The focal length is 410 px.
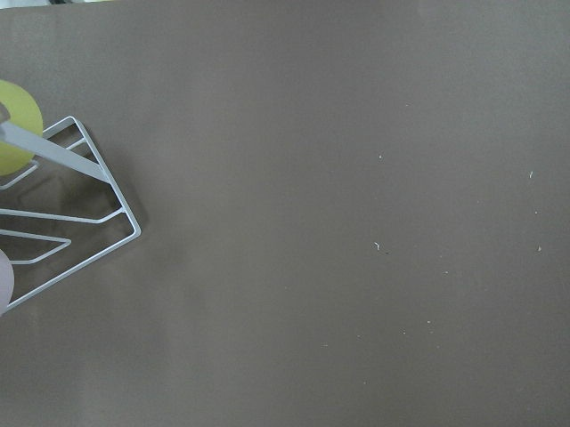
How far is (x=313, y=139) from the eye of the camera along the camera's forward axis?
403mm

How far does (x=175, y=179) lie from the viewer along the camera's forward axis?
1.309 feet

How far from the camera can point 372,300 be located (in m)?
0.39

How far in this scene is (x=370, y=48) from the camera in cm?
41.2

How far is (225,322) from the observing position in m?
0.39

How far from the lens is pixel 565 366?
384 mm

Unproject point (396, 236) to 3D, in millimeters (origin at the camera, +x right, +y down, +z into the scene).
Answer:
(106, 19, 395)

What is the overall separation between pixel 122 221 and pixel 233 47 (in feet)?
0.66

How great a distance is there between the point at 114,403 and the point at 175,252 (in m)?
0.15

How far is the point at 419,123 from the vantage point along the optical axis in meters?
0.41

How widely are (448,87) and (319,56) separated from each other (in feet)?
0.43

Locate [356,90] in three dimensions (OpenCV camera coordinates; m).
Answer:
(0.070, -0.124, 0.408)

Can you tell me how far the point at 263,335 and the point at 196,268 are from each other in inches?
3.51

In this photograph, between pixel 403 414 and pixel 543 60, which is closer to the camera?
pixel 403 414

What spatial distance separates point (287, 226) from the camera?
395mm

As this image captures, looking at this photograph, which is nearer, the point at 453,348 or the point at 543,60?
the point at 453,348

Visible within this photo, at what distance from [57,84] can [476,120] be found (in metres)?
0.41

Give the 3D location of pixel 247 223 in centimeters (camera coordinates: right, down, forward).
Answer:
(-3.7, 0.8, 39.5)

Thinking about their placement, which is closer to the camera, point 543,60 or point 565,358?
point 565,358

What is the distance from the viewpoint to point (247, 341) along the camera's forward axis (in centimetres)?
38.5

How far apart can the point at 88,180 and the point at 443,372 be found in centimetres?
38.1
